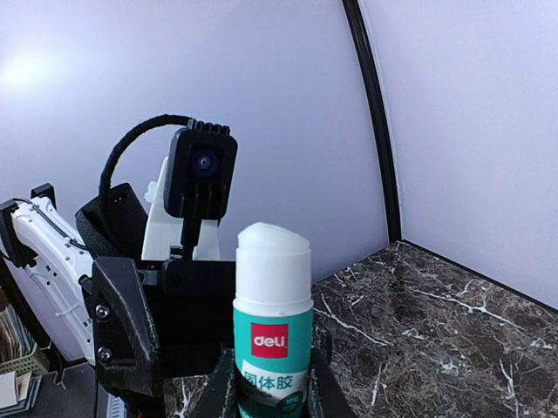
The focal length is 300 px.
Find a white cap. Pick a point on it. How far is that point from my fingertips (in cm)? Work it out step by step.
Where the fingertips would meet: at (271, 361), depth: about 9.4 cm
White cap: at (274, 273), depth: about 7.5 cm
Ahead = object depth - fingertip depth = 7.5 - 9.4 = -1.9 cm
Right of the fingertips: about 0.1 cm
Down from the fingertips: about -3.5 cm
Total distance = sqrt(ahead^2 + right^2 + down^2) = sqrt((-1.9)^2 + 0.1^2 + (-3.5)^2) = 4.0 cm
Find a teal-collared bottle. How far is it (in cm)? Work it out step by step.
Position in the image: (274, 304)
Opposite edges: (234, 320), (312, 320)
Span in the image = 312 - 234 = 78 px
Physical span: about 2.1 cm
Distance from the camera = focal length * physical span / span in the image = 300 * 2.1 / 78 = 8.1 cm
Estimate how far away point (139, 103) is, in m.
0.542
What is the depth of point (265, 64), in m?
0.620
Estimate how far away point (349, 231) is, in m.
0.802
